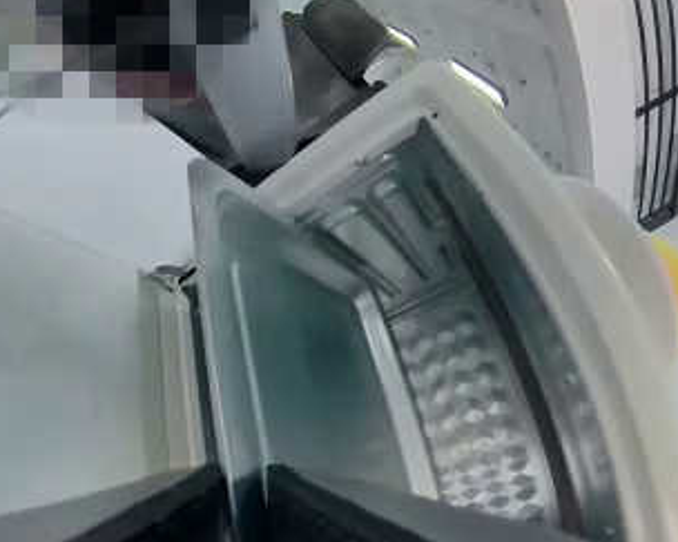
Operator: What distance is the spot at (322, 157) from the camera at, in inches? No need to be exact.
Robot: 8in.
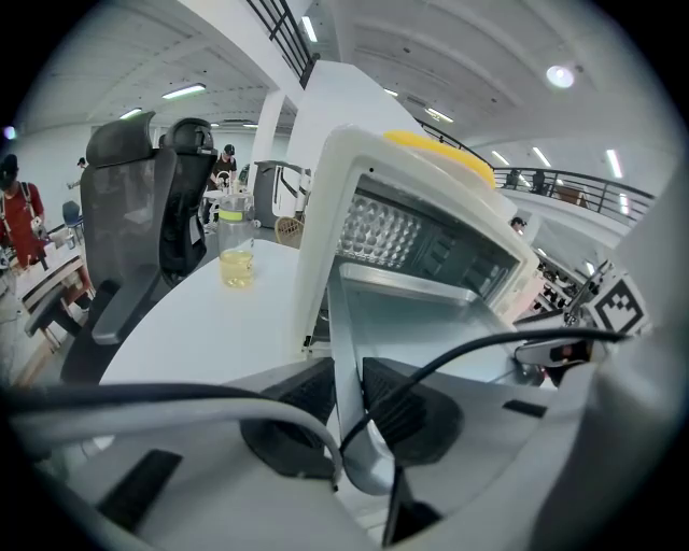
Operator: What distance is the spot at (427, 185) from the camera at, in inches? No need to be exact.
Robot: 4in.
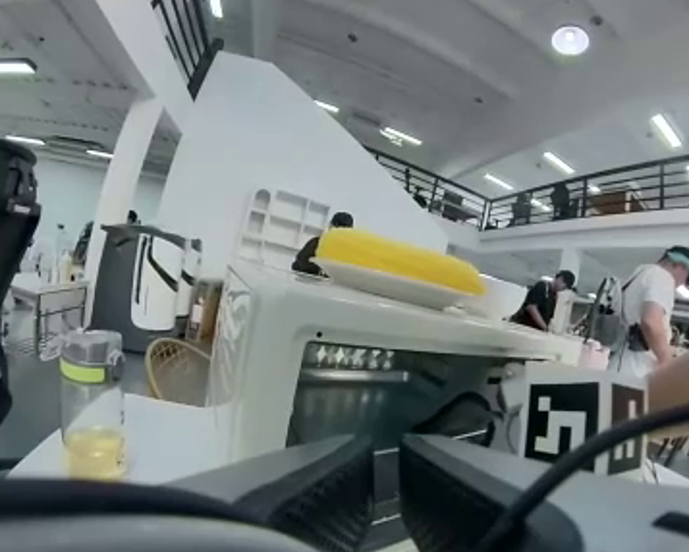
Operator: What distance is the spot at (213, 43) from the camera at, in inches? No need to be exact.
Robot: 131in.
